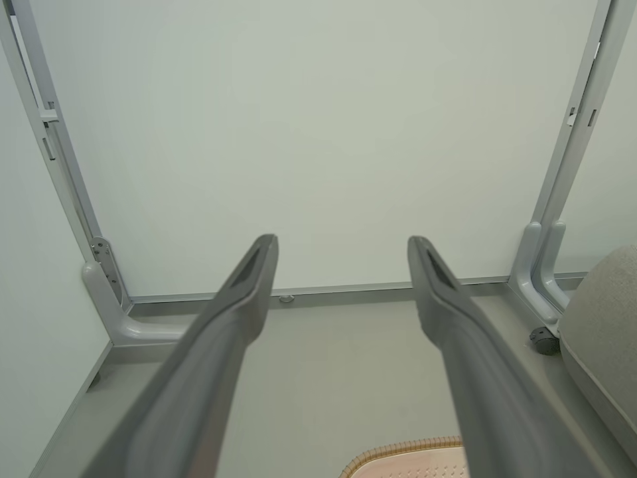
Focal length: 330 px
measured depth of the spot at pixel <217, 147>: 603 mm.
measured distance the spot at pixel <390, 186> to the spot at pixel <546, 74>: 361 mm.
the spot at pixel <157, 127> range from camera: 577 mm.
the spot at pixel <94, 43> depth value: 503 mm.
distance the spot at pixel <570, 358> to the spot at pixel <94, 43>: 975 mm.
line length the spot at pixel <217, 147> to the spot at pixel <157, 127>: 105 mm.
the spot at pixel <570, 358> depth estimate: 569 mm.
